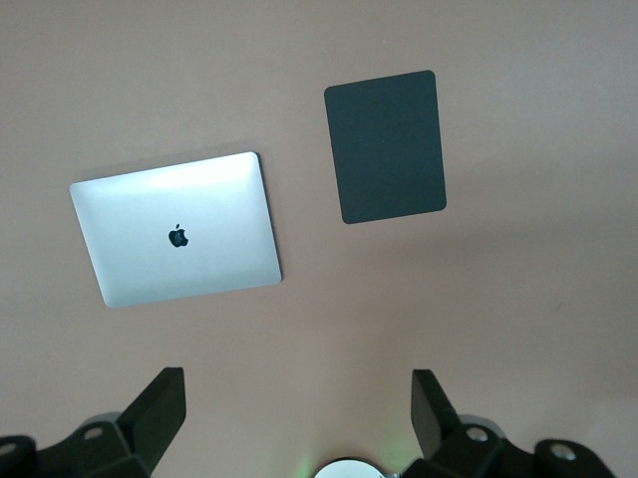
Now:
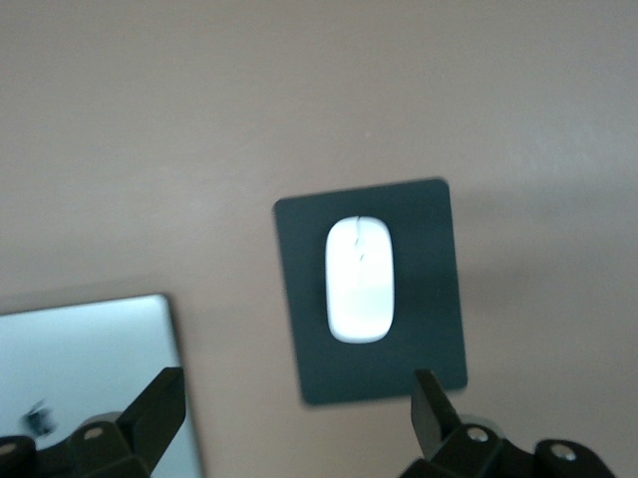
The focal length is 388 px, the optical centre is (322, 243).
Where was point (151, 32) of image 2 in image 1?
out of view
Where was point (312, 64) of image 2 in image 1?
out of view
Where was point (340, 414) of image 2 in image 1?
[367, 228]
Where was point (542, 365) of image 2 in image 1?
[492, 192]
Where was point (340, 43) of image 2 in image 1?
out of view
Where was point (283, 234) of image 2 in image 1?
[331, 110]
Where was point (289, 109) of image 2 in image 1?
[334, 27]
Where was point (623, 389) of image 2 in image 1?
[541, 206]
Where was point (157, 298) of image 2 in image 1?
[251, 154]
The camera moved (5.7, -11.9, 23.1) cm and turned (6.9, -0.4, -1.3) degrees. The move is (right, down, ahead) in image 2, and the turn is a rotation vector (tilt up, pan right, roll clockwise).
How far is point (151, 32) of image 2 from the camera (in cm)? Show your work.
Same point in image 1: out of view, so can't triangulate
Depth ≈ 34.7 cm
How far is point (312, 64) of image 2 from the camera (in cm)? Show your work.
Same point in image 1: out of view, so can't triangulate
Depth ≈ 34.6 cm
